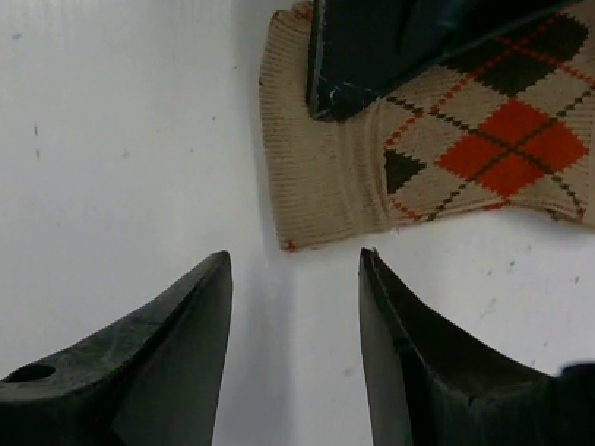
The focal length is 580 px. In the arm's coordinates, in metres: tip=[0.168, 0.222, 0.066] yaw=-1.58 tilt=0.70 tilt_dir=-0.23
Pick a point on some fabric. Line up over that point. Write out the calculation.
Fabric: pixel (559, 116)
Where the gripper would land: (274, 223)
Error right in the picture: about 0.103 m
Error up in the picture: about 0.034 m
Picture right, in the arm's axes = (cos(yaw), sin(yaw)) = (cos(-1.58), sin(-1.58)) = (-0.009, -1.000)
Picture up, in the arm's axes = (-sin(yaw), cos(yaw)) = (1.000, -0.009)
Move = error right * picture right + error up * picture up = 0.103 * (-0.009, -1.000) + 0.034 * (1.000, -0.009) = (0.033, -0.103) m
Goal = tip + move = (0.168, 0.222) + (0.033, -0.103) = (0.201, 0.119) m
Length of the move = sqrt(0.033^2 + (-0.103)^2) = 0.108 m
Lined up already (within 0.02 m)? 0.108 >= 0.02, so no
